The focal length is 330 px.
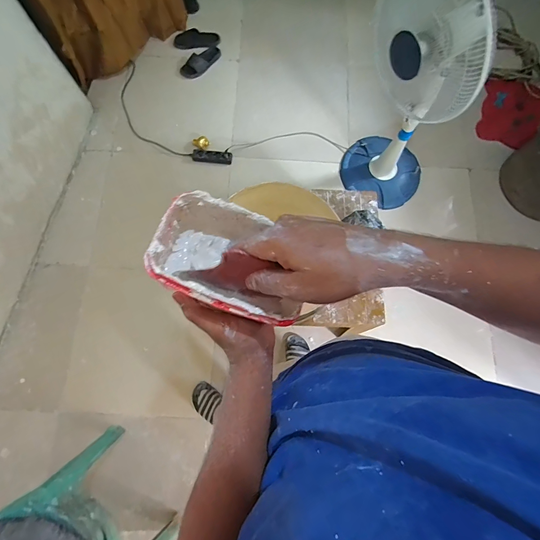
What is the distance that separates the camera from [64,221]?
1.55m

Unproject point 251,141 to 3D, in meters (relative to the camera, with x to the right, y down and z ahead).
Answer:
(-0.102, -0.695, 1.740)

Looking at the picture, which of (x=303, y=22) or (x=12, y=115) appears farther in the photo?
(x=303, y=22)

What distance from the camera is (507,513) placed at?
0.17 m

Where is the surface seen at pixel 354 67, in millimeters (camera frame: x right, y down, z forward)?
(444, -1070, 1681)

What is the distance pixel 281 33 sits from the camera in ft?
5.85

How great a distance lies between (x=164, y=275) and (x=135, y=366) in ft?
4.32

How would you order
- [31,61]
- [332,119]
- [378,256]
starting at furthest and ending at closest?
[332,119]
[31,61]
[378,256]

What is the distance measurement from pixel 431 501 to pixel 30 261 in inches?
68.09

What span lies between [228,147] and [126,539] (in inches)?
64.98

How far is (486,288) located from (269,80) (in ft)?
5.87

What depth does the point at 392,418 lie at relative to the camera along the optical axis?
263 mm

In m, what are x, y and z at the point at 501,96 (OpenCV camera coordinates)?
(1.176, -0.884, 1.636)

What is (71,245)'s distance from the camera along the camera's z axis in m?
1.53

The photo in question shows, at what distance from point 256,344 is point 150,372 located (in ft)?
4.14

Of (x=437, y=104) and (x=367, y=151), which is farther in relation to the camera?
(x=367, y=151)

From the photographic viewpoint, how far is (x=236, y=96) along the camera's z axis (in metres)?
1.69

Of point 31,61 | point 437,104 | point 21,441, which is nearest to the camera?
point 437,104

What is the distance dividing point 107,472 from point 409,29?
5.829 feet

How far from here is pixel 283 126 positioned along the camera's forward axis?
1.75 metres

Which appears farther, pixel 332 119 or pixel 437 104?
pixel 332 119

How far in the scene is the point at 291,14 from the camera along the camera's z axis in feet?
5.83

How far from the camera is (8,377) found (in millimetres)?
1442
